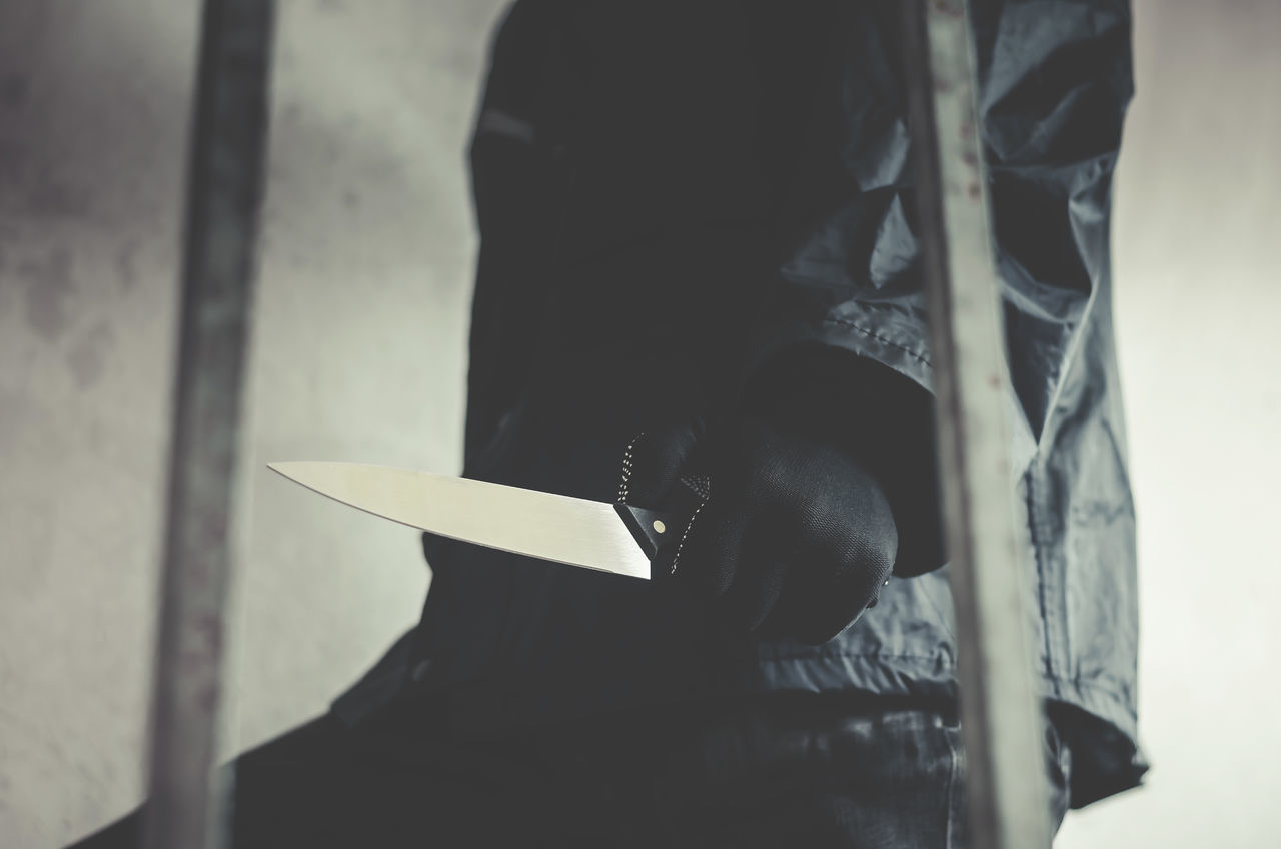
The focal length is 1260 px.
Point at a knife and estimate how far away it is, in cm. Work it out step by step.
Position in the image: (512, 515)
Opposite edges: (266, 465), (678, 542)
Size in pixels = sqrt((678 - 266)**2 + (542 - 465)**2) = 419 px
Real size ~ 19.8 cm
Distance = focal length * real size / size in pixels = 1260 * 19.8 / 419 = 59.5 cm
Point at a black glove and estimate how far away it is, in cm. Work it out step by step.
Position in the image: (772, 522)
Opposite edges: (651, 430), (874, 599)
Size in pixels = sqrt((874 - 651)**2 + (599 - 430)**2) = 280 px
Real size ~ 13.6 cm
Distance = focal length * real size / size in pixels = 1260 * 13.6 / 280 = 61.2 cm
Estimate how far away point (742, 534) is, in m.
0.609
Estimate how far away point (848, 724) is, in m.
0.655
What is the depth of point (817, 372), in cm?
63.6
